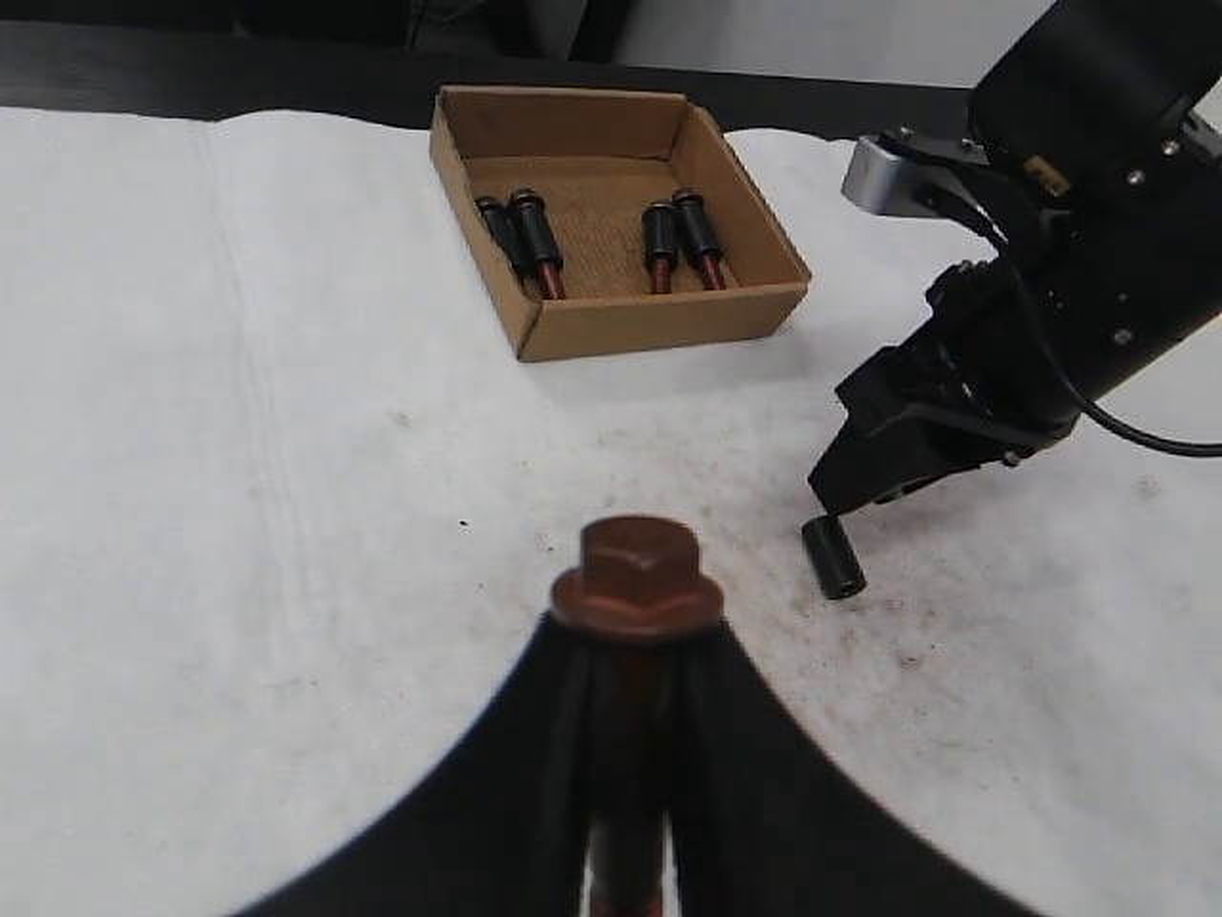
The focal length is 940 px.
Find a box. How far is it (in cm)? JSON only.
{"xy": [638, 318], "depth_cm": 44.3}
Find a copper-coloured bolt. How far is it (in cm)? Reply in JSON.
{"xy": [636, 574], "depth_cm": 10.3}
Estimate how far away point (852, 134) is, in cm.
67.2
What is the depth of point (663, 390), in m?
0.459
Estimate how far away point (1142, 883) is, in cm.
37.7
